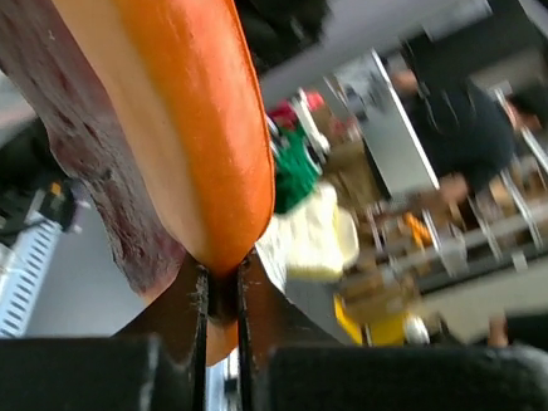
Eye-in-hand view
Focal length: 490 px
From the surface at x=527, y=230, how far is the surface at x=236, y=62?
about 4613mm
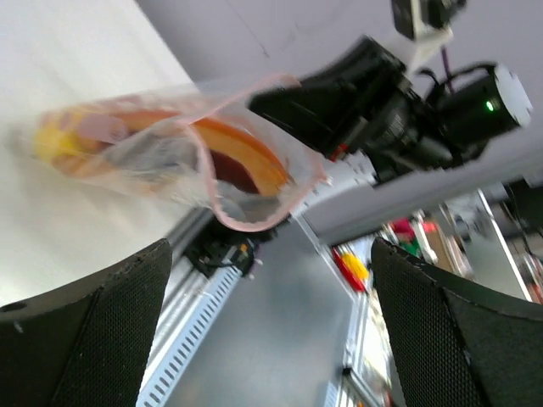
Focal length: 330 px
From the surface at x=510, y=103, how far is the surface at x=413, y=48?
about 87mm
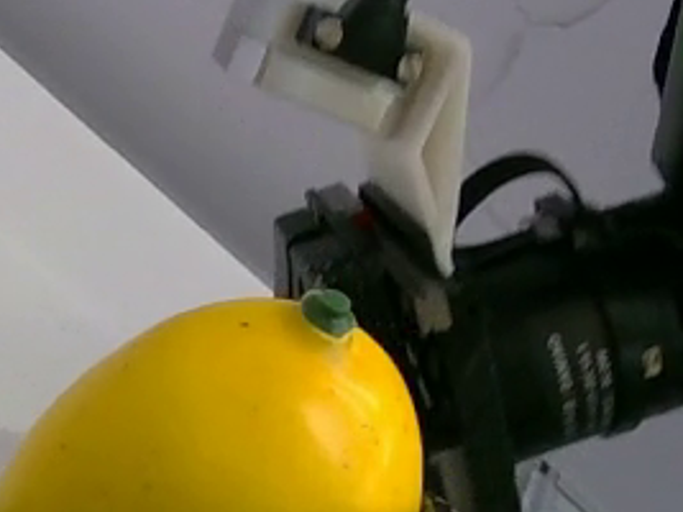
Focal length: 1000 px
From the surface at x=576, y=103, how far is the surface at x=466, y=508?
about 535mm
